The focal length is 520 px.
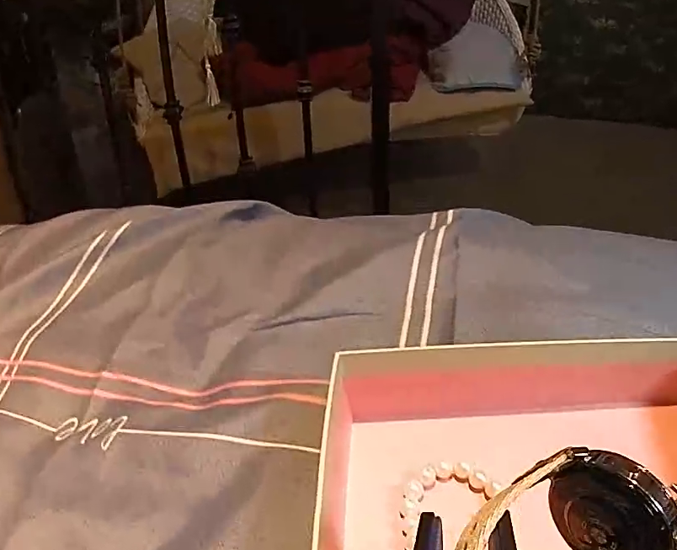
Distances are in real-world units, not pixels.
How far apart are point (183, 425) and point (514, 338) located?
0.690ft

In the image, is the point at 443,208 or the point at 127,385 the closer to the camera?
the point at 127,385

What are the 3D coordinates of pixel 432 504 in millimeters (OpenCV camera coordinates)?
(42, 107, 222)

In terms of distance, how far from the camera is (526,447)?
23.9 cm

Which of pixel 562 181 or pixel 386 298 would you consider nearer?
pixel 386 298

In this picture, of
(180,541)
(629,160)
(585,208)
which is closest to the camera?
(180,541)

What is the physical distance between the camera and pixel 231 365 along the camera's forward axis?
32.5 cm

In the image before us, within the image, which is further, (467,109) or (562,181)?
(562,181)

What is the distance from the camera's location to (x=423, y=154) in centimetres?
188.5

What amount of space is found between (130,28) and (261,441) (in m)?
2.06

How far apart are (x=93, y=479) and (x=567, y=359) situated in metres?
0.27

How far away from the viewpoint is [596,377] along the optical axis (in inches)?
9.39

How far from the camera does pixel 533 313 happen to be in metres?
0.32

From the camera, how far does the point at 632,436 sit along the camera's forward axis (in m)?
0.23

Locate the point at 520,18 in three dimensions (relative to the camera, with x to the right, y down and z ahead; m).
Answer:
(0.729, -1.213, 2.064)

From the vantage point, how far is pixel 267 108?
130.2 cm

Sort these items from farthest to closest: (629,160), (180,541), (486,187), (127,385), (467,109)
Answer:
(629,160), (486,187), (467,109), (127,385), (180,541)

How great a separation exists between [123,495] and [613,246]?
1.320 feet

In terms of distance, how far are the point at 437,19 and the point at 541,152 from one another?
0.74 m

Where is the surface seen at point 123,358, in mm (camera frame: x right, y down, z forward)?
(-155, 50, 343)

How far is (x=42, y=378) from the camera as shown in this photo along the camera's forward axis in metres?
0.34

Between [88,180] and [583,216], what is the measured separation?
149.3cm

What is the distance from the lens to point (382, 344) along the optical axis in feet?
1.07
